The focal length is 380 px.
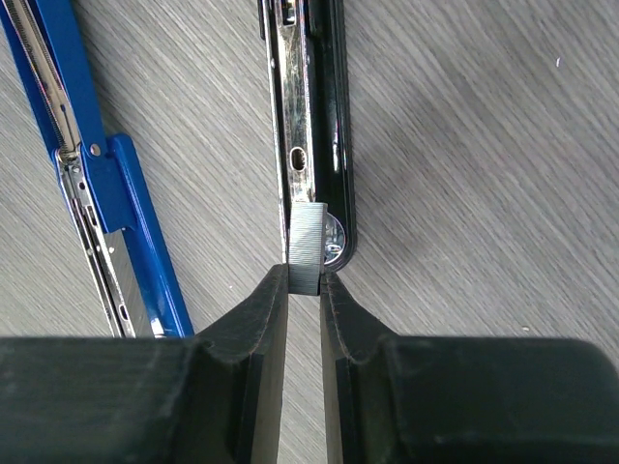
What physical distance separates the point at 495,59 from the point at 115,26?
17.5 cm

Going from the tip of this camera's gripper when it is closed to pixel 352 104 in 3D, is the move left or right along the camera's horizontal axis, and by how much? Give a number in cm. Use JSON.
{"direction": "right", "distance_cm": 2.1}

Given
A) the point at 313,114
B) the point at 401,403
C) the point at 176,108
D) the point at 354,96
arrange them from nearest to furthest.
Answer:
the point at 401,403
the point at 313,114
the point at 354,96
the point at 176,108

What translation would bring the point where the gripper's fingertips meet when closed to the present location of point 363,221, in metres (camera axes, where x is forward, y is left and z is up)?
(0.034, -0.028, 0.023)

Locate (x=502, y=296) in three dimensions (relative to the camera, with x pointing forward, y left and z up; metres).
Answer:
(0.178, -0.090, -0.031)

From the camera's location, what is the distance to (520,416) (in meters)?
0.030

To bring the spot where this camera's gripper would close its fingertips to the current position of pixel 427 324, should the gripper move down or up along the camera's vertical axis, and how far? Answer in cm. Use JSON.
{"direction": "down", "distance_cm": 2.9}

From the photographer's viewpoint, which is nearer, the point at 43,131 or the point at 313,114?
the point at 313,114

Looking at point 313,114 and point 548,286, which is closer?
point 313,114

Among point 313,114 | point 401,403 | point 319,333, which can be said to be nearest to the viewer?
point 401,403

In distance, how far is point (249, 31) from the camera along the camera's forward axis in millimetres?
168

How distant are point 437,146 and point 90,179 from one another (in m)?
0.162

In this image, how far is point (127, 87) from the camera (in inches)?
7.54

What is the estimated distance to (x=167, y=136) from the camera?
0.195 meters

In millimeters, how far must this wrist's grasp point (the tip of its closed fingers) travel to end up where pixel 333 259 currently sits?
30

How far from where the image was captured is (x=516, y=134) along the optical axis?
6.08 inches

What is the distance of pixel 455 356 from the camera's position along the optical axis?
0.108 ft

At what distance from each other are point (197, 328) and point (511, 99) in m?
0.204

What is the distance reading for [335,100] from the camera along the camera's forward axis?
0.507 feet

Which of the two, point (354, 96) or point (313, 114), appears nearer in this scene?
point (313, 114)

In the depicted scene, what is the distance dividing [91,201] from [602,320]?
24.5cm

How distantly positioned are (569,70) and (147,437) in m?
0.177

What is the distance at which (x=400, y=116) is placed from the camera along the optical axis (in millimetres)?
163

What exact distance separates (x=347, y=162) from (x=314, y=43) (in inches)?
1.96

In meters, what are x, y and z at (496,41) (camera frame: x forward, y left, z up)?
(0.146, -0.072, 0.074)

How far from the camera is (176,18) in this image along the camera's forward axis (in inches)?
6.85

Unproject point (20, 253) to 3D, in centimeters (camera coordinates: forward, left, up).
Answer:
(25.0, 19.4, -1.5)
